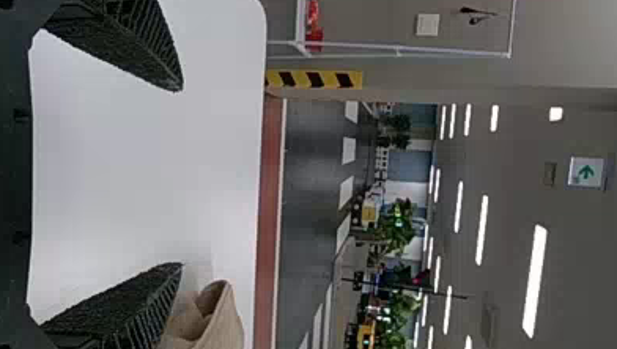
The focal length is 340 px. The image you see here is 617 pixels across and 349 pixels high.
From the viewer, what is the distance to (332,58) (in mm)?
2139

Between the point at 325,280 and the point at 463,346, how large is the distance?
119.86 inches

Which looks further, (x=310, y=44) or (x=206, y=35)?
(x=310, y=44)

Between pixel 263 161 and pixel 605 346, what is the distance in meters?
2.983

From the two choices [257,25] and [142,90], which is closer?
[142,90]

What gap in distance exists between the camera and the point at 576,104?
2270 mm

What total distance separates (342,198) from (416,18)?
17.743 feet

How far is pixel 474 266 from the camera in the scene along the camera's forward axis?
20.770 feet

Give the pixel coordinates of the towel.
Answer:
(208,332)

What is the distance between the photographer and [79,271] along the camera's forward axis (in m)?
0.288

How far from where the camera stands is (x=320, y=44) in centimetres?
200.2

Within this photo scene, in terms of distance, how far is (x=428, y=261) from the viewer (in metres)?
11.061

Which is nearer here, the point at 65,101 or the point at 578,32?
the point at 65,101

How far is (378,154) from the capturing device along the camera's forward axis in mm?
13004

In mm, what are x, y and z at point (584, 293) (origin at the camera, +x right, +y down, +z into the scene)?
(2341, 1009, 2787)

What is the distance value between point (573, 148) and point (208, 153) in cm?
377.5

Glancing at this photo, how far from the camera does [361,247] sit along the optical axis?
9.401 metres

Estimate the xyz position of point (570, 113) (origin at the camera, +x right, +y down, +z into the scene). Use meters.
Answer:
(2.583, -0.597, 3.257)
